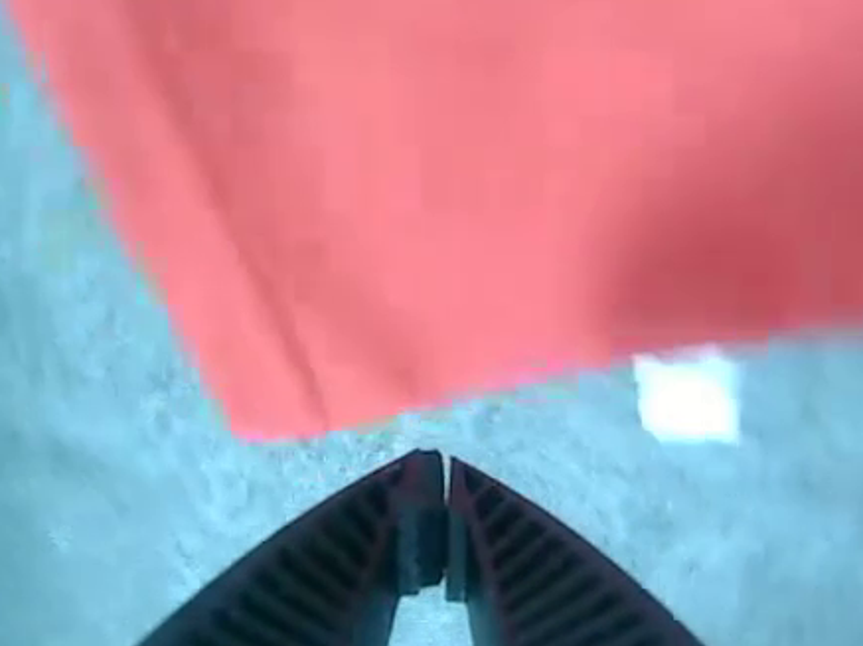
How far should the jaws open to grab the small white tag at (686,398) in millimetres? 22
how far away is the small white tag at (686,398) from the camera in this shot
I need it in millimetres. 189
